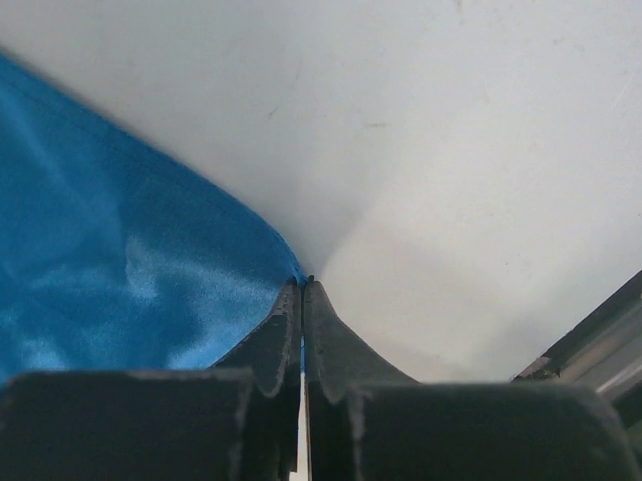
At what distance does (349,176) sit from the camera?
0.425 feet

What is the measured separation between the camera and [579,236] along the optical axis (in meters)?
0.138

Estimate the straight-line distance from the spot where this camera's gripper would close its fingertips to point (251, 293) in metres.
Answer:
0.019

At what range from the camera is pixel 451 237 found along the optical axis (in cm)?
14.0

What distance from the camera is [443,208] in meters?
0.134

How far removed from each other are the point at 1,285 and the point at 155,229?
73mm

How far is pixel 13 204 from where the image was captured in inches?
5.46

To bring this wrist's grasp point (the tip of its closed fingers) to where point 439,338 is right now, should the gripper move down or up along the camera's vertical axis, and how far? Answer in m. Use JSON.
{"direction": "down", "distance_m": 0.020}

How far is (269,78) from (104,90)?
47 mm

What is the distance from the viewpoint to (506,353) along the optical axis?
167 millimetres

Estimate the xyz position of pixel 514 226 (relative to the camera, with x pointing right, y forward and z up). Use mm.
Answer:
(60, 137, 4)

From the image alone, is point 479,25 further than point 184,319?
No

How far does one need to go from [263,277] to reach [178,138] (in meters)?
0.053

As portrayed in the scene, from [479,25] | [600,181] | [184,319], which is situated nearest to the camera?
[479,25]

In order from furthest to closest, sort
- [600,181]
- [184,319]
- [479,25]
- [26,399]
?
[184,319] > [600,181] > [479,25] > [26,399]

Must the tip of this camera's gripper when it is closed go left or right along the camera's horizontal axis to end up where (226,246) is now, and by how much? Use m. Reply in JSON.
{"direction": "left", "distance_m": 0.025}

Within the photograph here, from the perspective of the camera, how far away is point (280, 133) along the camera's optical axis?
123 millimetres

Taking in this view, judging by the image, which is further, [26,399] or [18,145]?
[18,145]

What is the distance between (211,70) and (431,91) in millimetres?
59

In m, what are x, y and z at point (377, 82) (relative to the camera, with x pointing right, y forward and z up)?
(0.015, 0.115, 0.042)

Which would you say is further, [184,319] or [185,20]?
[184,319]

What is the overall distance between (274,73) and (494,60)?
0.186ft

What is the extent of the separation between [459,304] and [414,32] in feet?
0.301

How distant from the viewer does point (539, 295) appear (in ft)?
0.496

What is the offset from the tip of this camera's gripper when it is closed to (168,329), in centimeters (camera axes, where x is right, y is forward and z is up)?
(-5.3, 1.6, -1.7)

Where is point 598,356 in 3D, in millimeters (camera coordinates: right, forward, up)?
(107, 168, -45)

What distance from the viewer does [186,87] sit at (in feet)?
0.383
